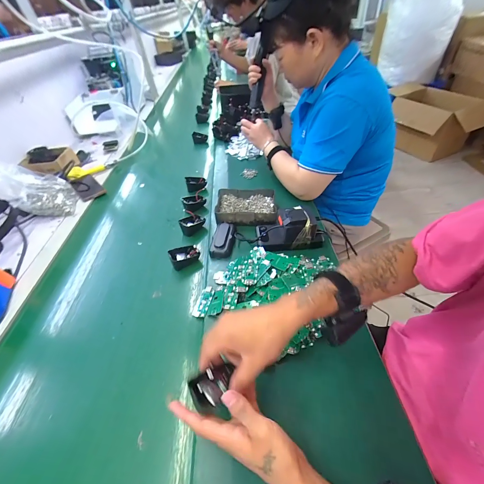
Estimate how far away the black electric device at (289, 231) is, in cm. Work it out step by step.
Edge pixels: (256, 238), (322, 232)
Actual size ≈ 15.5 cm
Size in the image = sqrt((322 - 256)^2 + (238 - 232)^2) = 66 px
Focal length ≈ 250 px
Distance = focal length * actual size / size in the image = 250 * 15.5 / 66 = 58.7 cm
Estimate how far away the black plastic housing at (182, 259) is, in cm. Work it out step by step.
Edge pixels: (171, 262), (199, 250)
Actual size ≈ 7.1 cm
Size in the image = sqrt((199 - 171)^2 + (262 - 250)^2) = 30 px
Distance = focal length * actual size / size in the image = 250 * 7.1 / 30 = 59.2 cm
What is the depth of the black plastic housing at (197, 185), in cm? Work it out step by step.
Edge pixels: (186, 184), (207, 184)
Actual size ≈ 6.8 cm
Size in the image = 207 - 186 = 21 px
Distance = focal length * actual size / size in the image = 250 * 6.8 / 21 = 81.0 cm
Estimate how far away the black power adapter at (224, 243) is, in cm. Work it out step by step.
Edge pixels: (227, 223), (218, 259)
Actual size ≈ 9.0 cm
Size in the image = sqrt((227 - 218)^2 + (259 - 223)^2) = 37 px
Distance = focal length * actual size / size in the image = 250 * 9.0 / 37 = 60.8 cm
